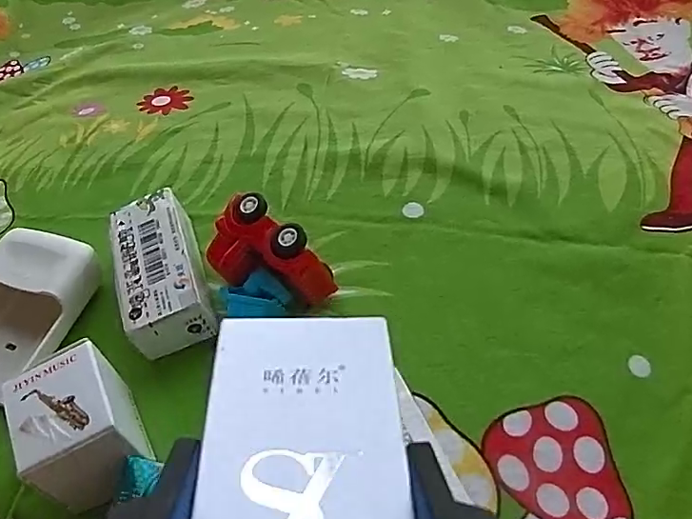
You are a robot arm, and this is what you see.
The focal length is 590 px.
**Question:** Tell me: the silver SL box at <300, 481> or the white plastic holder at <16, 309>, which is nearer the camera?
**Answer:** silver SL box

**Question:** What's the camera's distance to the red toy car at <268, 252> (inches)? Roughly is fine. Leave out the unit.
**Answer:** 9

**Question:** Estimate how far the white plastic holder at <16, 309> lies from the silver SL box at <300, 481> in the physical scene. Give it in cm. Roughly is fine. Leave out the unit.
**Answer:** 21

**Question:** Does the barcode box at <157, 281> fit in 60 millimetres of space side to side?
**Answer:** Yes

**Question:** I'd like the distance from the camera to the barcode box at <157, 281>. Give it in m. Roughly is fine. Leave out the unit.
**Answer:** 0.23

